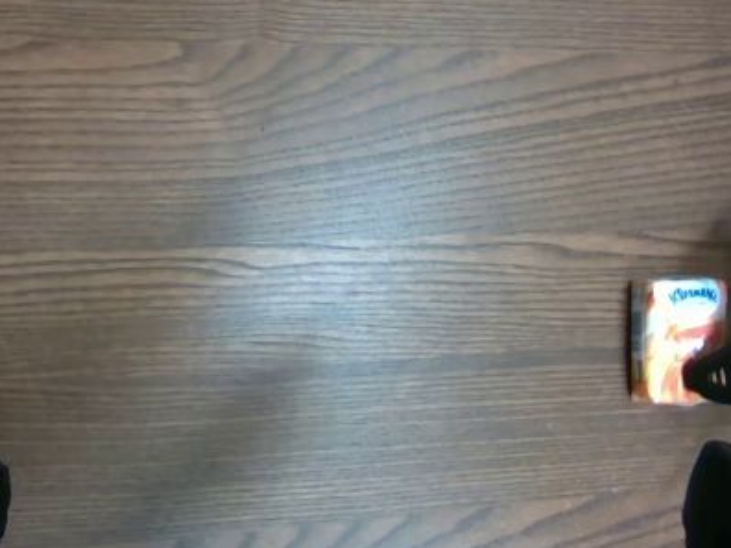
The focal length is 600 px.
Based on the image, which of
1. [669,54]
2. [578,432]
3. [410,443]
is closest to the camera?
[410,443]

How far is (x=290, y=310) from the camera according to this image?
0.348 meters

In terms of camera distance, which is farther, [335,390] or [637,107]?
[637,107]

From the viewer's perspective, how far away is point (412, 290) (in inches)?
14.36

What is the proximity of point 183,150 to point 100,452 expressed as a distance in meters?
0.176

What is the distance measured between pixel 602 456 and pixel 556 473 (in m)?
0.032

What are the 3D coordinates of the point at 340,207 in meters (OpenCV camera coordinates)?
(-0.016, -0.040, 0.358)

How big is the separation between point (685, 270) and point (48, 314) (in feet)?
1.291

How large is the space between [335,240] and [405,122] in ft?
0.281

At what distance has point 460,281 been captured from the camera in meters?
0.371

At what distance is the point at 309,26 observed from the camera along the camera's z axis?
36.1cm

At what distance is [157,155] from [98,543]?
218 millimetres

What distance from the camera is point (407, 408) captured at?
0.360 meters

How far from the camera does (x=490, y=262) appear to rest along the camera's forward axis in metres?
0.376

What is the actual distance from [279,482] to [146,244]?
156 mm

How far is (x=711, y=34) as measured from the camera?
1.379ft

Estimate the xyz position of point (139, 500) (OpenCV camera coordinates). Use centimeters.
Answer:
(-12.6, 12.6, 32.5)

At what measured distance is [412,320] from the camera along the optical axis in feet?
1.193

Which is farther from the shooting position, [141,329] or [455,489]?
[455,489]

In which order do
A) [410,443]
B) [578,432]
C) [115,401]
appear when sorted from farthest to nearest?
[578,432] → [410,443] → [115,401]

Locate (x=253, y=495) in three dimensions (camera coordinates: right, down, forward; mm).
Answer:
(-64, 126, 338)

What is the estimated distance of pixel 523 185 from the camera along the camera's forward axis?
384 mm

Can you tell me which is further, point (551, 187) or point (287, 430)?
point (551, 187)
